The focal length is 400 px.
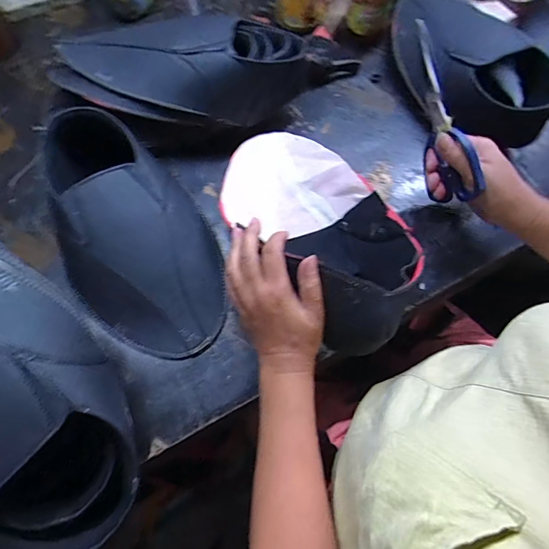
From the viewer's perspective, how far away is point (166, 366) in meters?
0.430

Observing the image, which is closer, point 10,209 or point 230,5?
point 10,209

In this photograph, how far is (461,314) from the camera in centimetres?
60.2

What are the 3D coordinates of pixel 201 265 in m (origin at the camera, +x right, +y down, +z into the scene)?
(-0.085, -0.011, 0.465)

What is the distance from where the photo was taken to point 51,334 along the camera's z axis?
0.332m

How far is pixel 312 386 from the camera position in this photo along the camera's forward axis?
37.9 centimetres

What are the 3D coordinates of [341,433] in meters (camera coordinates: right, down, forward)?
(0.083, 0.198, 0.500)

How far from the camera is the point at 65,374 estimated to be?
32.0 centimetres

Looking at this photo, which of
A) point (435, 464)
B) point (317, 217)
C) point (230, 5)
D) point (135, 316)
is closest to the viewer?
point (435, 464)

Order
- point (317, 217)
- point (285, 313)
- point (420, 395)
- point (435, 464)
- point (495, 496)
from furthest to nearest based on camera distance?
1. point (317, 217)
2. point (285, 313)
3. point (420, 395)
4. point (435, 464)
5. point (495, 496)

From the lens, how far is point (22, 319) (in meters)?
0.324

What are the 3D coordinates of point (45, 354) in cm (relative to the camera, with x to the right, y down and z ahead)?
(-18.2, 6.3, 31.8)

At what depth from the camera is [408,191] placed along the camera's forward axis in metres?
0.527

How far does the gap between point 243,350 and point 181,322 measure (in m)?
0.075

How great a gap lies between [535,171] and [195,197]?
457 mm

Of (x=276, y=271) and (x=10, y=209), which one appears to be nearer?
(x=276, y=271)

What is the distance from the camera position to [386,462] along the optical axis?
0.255m

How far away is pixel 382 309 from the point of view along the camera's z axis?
1.227 feet

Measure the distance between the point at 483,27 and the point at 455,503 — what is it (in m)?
0.642

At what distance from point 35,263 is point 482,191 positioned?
51.1 centimetres

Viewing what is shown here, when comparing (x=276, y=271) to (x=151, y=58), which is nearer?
(x=276, y=271)

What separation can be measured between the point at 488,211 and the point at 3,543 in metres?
0.533

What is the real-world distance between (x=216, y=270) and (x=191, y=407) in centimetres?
15.5
